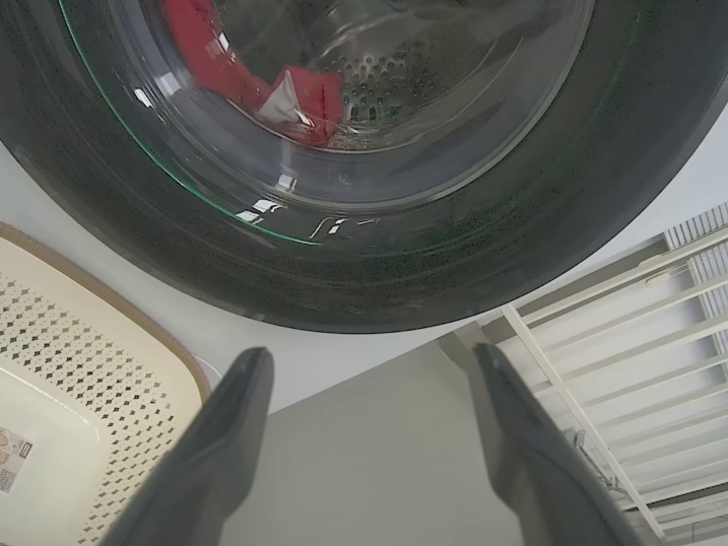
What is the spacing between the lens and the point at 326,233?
39.8 cm

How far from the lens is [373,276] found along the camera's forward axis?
0.40m

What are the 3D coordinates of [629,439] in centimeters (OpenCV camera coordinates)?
(109.3, 69.1, 200.7)

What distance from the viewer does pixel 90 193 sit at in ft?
1.16

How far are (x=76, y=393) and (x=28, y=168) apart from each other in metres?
0.27

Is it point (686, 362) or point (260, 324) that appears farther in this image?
point (686, 362)

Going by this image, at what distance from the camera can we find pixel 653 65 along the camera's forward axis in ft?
0.97

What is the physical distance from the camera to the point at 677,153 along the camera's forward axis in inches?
12.22

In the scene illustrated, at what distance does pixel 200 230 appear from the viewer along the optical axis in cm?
38.2

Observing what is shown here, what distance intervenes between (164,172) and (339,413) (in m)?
0.65

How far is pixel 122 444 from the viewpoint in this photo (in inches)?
20.08

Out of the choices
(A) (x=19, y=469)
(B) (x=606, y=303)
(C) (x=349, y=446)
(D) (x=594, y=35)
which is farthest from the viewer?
(B) (x=606, y=303)

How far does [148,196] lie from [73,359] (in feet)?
0.75

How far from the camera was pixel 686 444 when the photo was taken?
81.00 inches

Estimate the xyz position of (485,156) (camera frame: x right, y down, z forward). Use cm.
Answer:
(9.0, -8.5, 36.3)

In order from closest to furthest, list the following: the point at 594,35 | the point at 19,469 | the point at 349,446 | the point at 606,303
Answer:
the point at 594,35 < the point at 19,469 < the point at 349,446 < the point at 606,303

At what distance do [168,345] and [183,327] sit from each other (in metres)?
0.02

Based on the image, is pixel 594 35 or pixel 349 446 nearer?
pixel 594 35

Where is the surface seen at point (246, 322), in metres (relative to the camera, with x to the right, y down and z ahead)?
(-0.115, 0.049, 0.490)

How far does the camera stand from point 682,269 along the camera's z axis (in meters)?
1.56

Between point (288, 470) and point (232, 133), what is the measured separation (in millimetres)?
529

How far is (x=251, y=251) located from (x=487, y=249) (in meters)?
0.18
